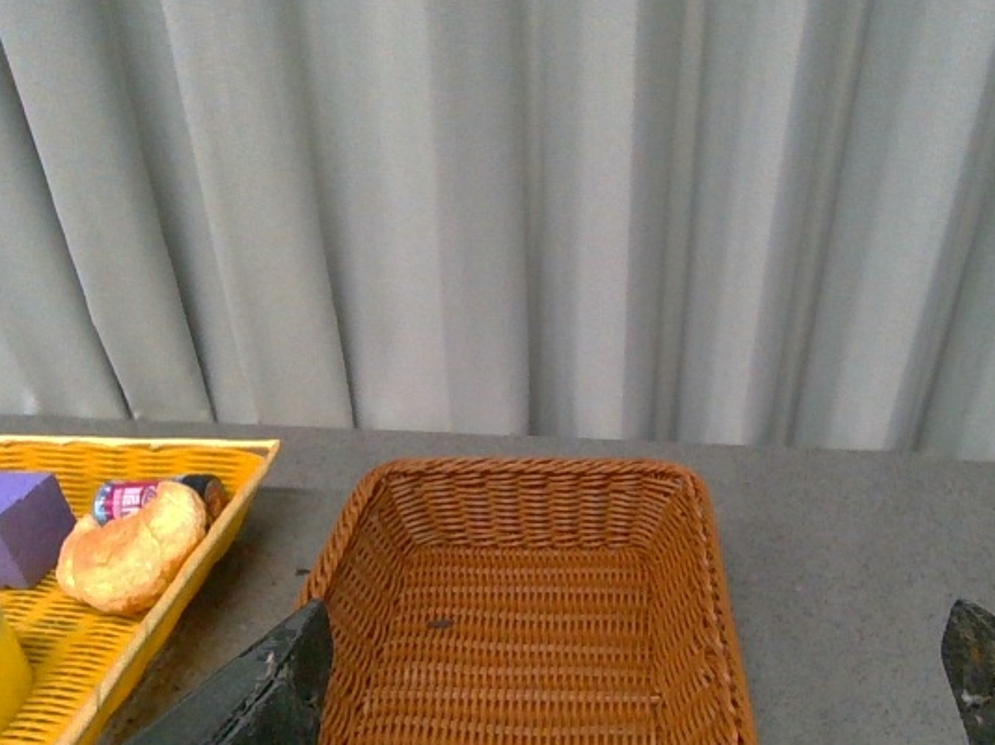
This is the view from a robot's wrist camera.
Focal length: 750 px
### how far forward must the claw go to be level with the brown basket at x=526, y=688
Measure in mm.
228 mm

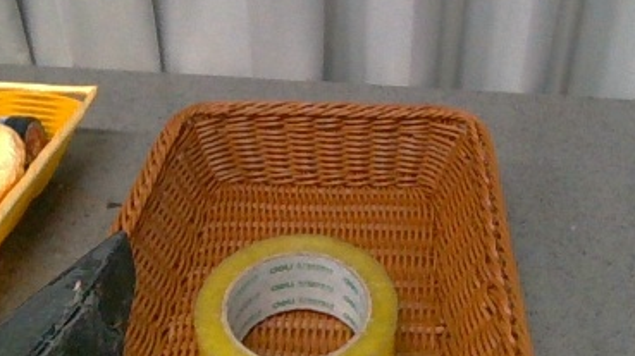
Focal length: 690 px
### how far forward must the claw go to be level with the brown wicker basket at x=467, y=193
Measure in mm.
304 mm

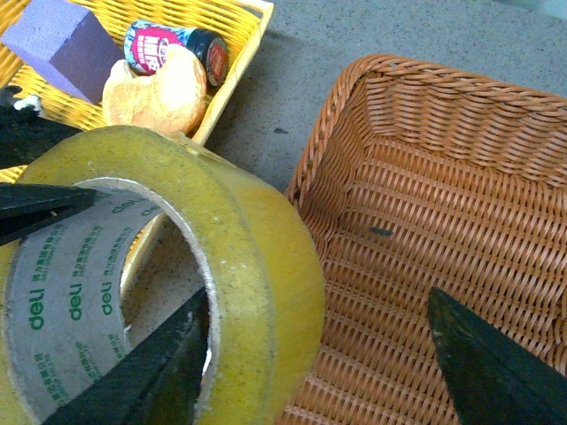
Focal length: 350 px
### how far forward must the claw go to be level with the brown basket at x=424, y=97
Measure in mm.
199 mm

